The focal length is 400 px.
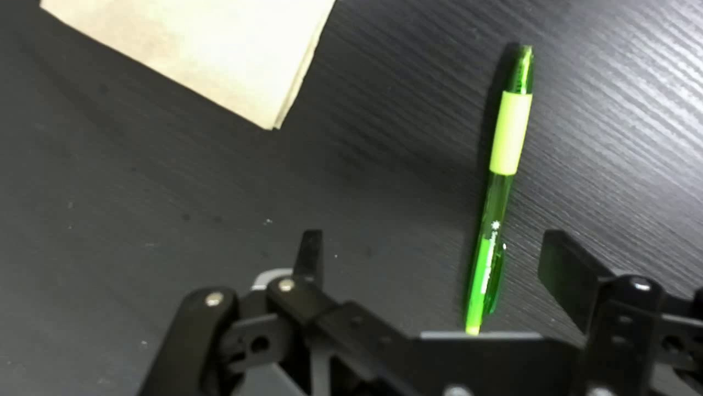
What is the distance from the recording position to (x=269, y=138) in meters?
0.176

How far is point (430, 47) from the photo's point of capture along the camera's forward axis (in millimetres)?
153

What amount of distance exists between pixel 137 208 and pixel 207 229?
0.036 meters

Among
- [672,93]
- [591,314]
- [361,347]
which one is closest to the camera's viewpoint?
[361,347]

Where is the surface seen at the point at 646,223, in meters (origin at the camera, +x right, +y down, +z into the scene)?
(0.126, 0.010, 0.174)

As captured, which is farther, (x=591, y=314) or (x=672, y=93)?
(x=672, y=93)

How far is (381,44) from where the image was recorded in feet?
0.507

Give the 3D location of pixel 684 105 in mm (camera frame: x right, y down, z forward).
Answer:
(125, -35, 153)

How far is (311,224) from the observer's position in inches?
7.54

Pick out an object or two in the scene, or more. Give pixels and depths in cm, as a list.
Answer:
- worktop (631,93): 15.3 cm
- paper (208,49): 16.2 cm
- pen (510,132): 15.4 cm

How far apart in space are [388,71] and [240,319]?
0.347 feet

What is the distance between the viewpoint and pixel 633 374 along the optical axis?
7.4cm

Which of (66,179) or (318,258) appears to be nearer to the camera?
(318,258)

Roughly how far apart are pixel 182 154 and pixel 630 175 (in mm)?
193

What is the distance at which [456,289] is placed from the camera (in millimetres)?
199

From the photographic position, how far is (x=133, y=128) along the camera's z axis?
181 millimetres

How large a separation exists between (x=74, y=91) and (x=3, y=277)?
0.129 metres

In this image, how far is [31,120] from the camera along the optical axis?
0.604ft
